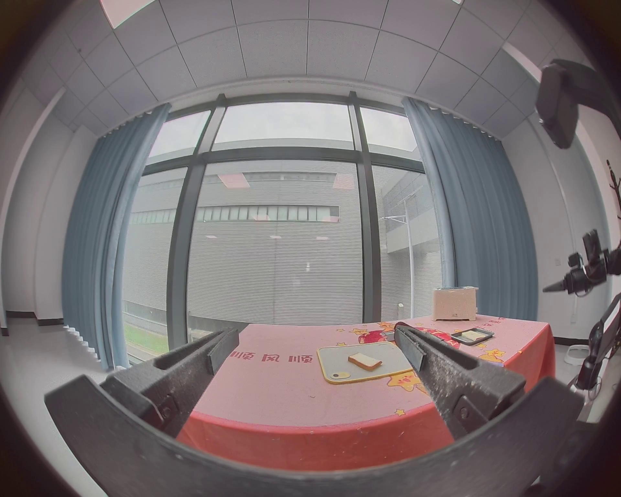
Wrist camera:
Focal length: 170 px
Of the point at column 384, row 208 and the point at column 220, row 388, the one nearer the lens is the point at column 220, row 388.
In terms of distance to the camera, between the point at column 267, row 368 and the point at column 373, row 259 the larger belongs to the point at column 373, row 259.
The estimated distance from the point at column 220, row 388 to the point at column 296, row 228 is 105.8 centimetres.
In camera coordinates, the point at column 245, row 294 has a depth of 113.9 centimetres.
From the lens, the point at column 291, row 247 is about 120.4 centimetres away.
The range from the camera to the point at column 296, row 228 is 122.5 centimetres.
